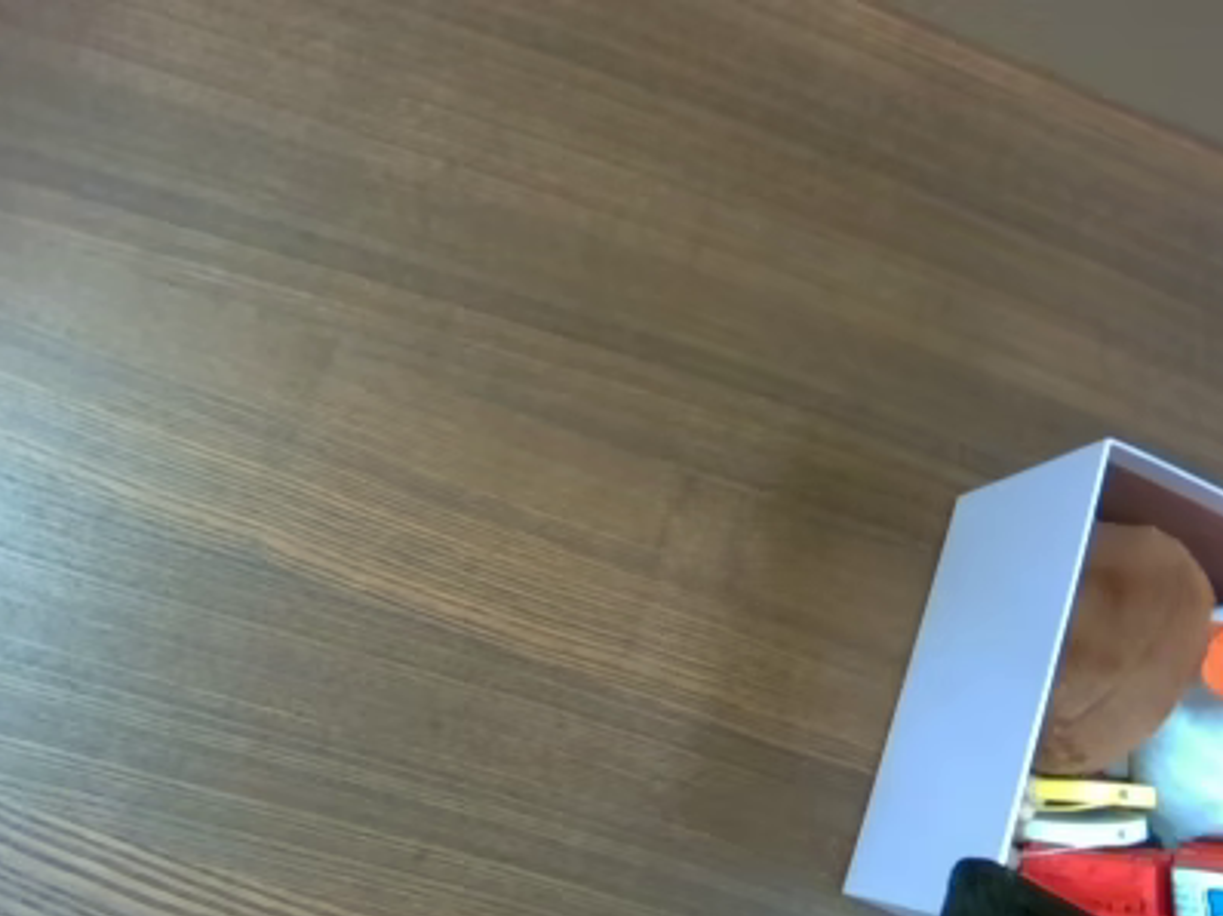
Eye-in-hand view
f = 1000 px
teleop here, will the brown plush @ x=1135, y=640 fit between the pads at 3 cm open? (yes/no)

no

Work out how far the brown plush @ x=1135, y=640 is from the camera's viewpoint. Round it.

roughly 36 cm

